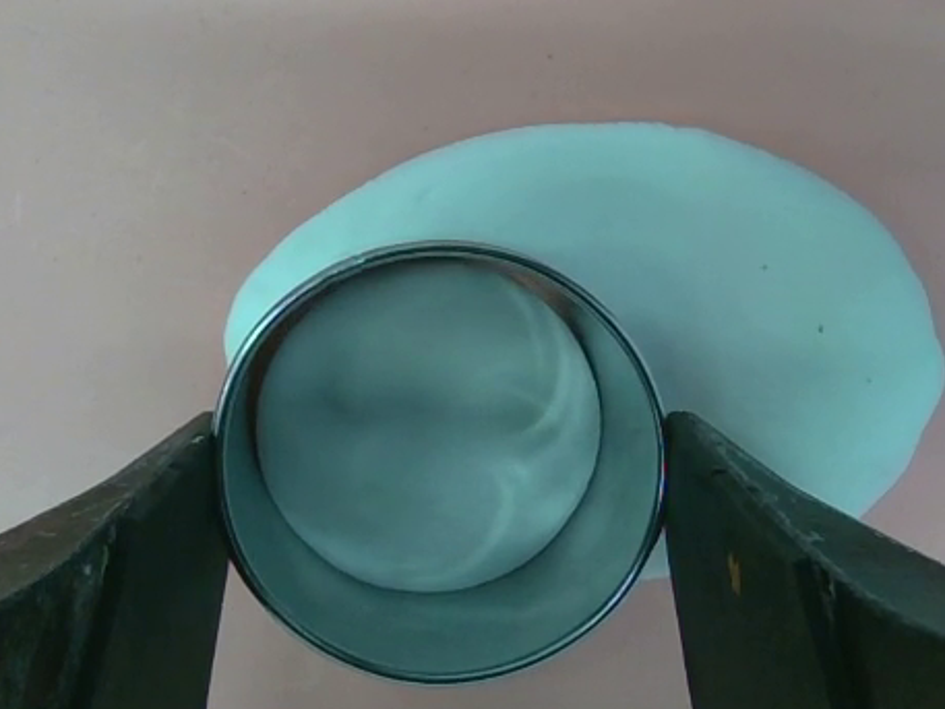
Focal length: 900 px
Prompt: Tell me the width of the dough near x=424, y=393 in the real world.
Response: Looks like 2.4 inches.

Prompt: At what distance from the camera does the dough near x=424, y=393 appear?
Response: I'd estimate 6.2 inches.

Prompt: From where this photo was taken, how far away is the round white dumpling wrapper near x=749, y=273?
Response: That's 6.1 inches.

